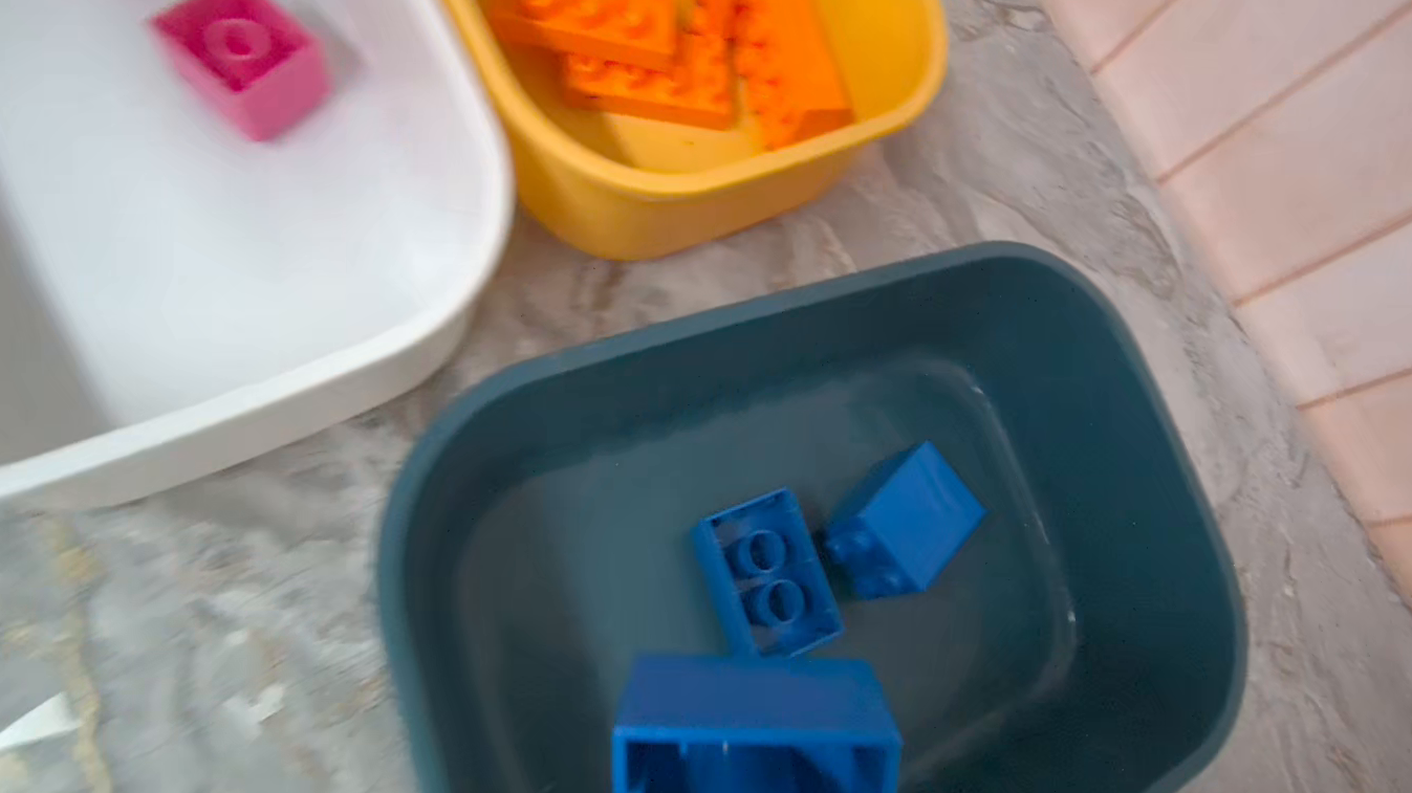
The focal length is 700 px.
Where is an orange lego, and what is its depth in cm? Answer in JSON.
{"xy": [576, 3], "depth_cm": 25.2}
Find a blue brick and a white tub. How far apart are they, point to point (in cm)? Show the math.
Blue brick: at (911, 513), depth ≈ 23.2 cm
White tub: at (86, 295), depth ≈ 20.1 cm
Offset across the image ≈ 25.1 cm
Depth offset = 23.2 − 20.1 = 3.1 cm
Distance = √(offset across the image² + depth offset²) = √(25.1² + 3.1²) = 25.3 cm
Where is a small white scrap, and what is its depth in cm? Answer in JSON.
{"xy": [51, 719], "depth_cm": 17.9}
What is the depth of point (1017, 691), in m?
0.264
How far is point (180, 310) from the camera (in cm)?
20.8
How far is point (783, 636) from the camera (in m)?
0.225
